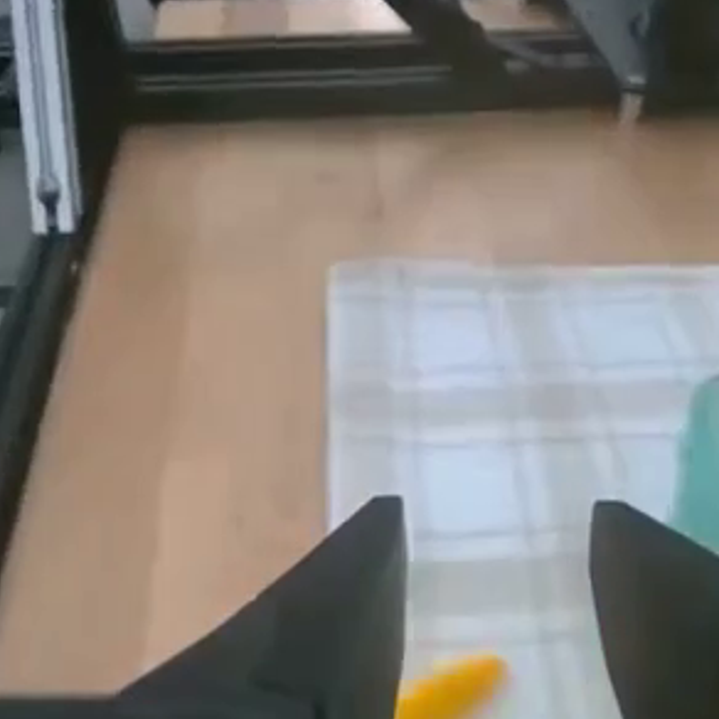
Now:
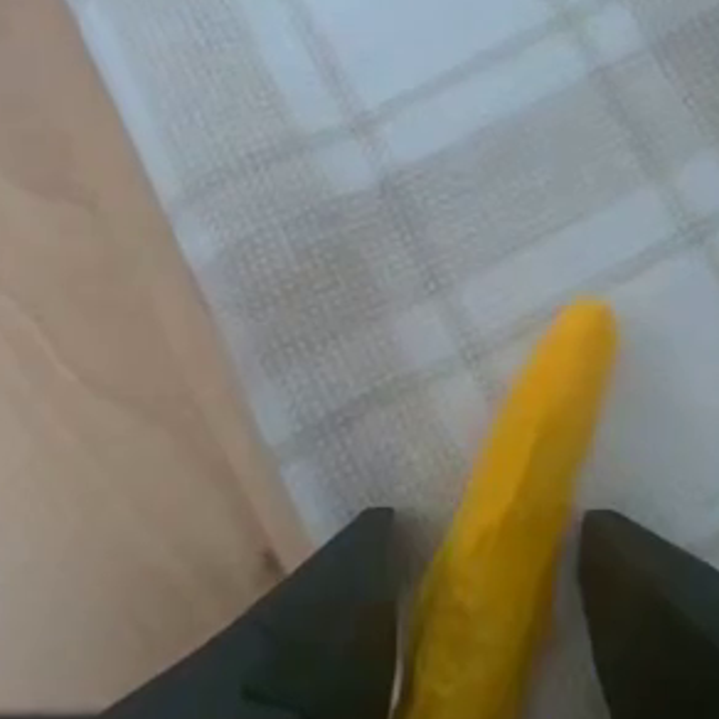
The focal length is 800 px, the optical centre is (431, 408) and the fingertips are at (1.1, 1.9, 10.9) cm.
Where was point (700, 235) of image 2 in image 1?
[546, 641]
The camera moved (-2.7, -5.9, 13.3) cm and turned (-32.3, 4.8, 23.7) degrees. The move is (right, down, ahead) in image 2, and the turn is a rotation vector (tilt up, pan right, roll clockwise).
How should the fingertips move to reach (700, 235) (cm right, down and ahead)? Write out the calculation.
Same point in image 1: (546, 641)
Lens distortion: small
With the camera's turn undone = (546, 641) rotated by (32.3, -4.8, -23.7) degrees = (469, 137)
Disparity in x = 469 - 700 = -231 px
Pixels from centre = 469 - 431 = 38 px
Depth = (focal length * move right - pixels from centre * move ahead) / disparity = (800 * (-2.7) - 38 * 13.3) / (-231) = (-2160 - 505.4) / (-231) = -2665.4 / (-231) = 11.5 cm
Right of the camera = (x - centre x) * depth / focal length = (700 - 431) * 11.5 / 800 = 3.9 cm
Down from the camera = (y - centre y) * depth / focal length = (235 - 408) * 11.5 / 800 = -2.5 cm
From the fingertips = (right, down, depth) - fingertips = (3.9, -2.5, 11.5) - (1.1, 1.9, 10.9) = (2.8, -4.4, 0.6) cm
Is that point where the fingertips would close? no
